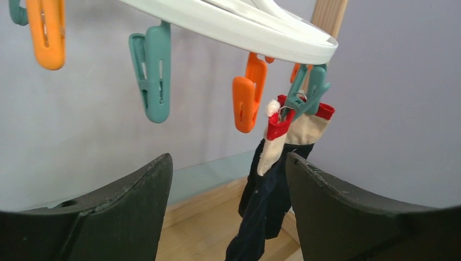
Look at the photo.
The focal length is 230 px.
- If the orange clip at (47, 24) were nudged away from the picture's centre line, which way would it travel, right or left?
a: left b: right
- a
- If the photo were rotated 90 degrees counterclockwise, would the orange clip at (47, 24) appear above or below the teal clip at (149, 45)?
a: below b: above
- a
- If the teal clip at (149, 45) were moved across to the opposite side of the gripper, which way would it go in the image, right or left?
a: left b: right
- b
